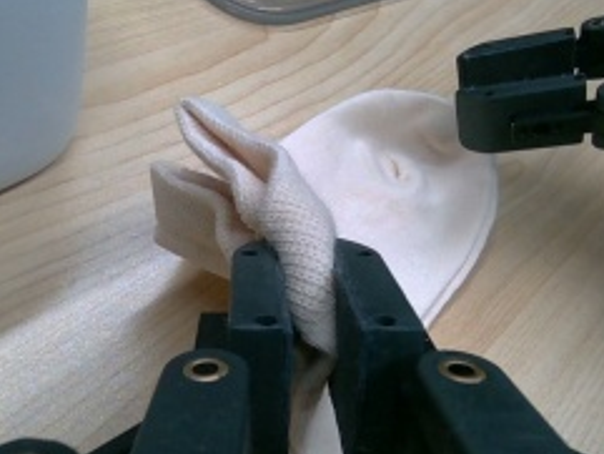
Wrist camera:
What is the distance between the camera and the spot at pixel (437, 109)? In meters, please. Format: JSON
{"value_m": 0.217}
Please tell me the depth of the spot at pixel (484, 141) as seen from the camera. In meters, please. Format: JSON
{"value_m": 0.202}
Estimate the distance that separates the spot at pixel (424, 86) and the spot at pixel (53, 146). In meters, please. Format: JSON
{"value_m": 0.185}
I'd like to know which is nearer the camera: the spot at pixel (53, 146) or the spot at pixel (374, 415). Format: JSON
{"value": "spot at pixel (374, 415)"}
The spot at pixel (109, 73) is how far from the camera? In meters, please. Format: JSON
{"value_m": 0.212}
am i right that the spot at pixel (592, 337) is further from camera than the spot at pixel (424, 86)
Format: JSON
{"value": false}
What's the 3D distance the spot at pixel (484, 141) to the spot at pixel (437, 109)? In meters, please. Format: JSON
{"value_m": 0.024}
